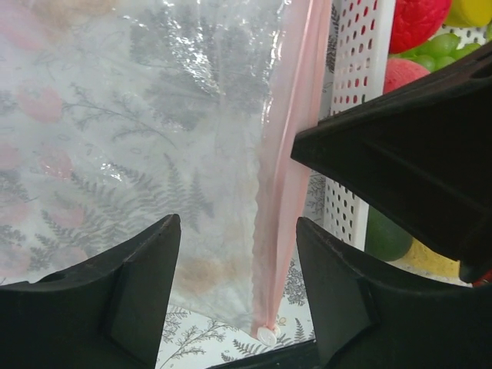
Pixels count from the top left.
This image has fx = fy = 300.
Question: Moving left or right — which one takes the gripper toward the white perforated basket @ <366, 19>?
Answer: right

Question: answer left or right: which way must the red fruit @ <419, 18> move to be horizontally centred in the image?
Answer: left

